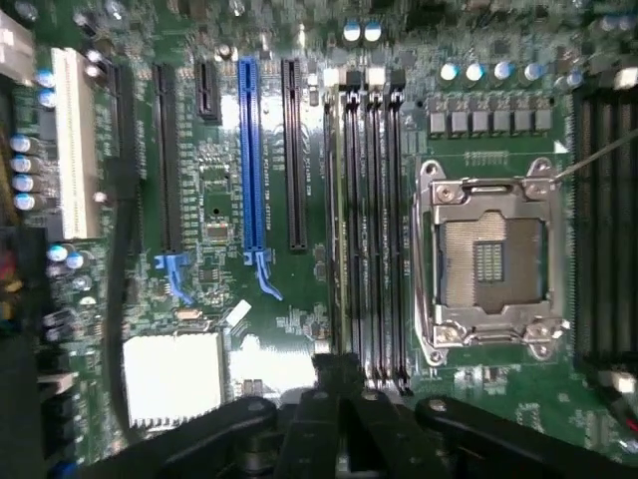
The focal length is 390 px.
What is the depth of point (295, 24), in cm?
19.1
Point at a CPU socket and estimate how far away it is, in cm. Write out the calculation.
Pixel: (488, 235)
Edge pixels: (486, 179), (491, 342)
Apparent size = sqrt((491 - 486)**2 + (342 - 179)**2) = 163 px
Actual size ~ 8.2 cm
Distance from the camera = focal length * actual size / apparent size = 390 * 8.2 / 163 = 19.6 cm
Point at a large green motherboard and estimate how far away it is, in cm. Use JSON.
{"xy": [446, 119], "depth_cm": 19.3}
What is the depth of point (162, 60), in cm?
19.1
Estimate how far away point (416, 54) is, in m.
0.19
